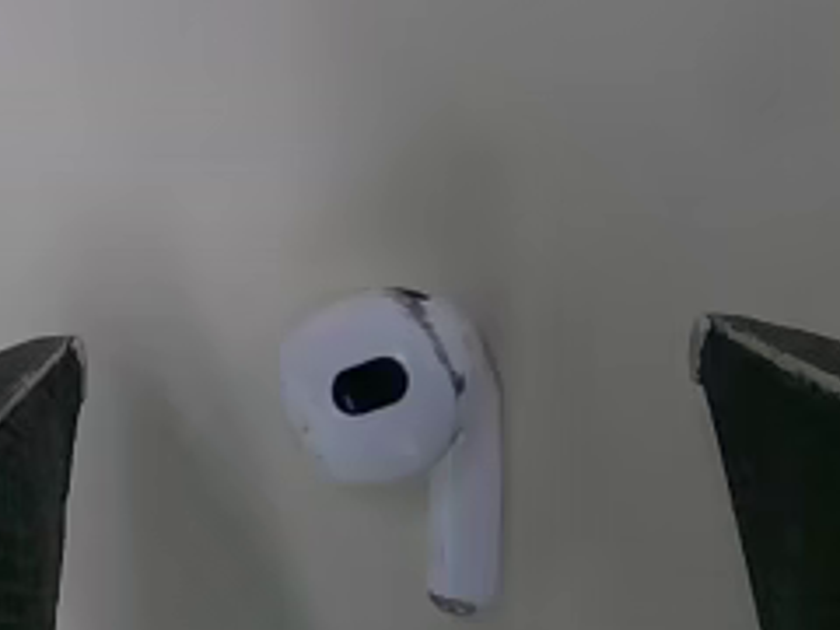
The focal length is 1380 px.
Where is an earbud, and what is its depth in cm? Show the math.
Location: (386, 372)
Endpoints: (336, 304), (499, 549)
Span in the image = √((499 − 336)² + (549 − 304)²) = 294 px
Real span ≈ 2.6 cm
Distance from the camera = focal length × real span / span in the image = 1380 × 2.6 / 294 = 12.2 cm
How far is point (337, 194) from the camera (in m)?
0.115
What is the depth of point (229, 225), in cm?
11.7
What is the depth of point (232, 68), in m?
0.113
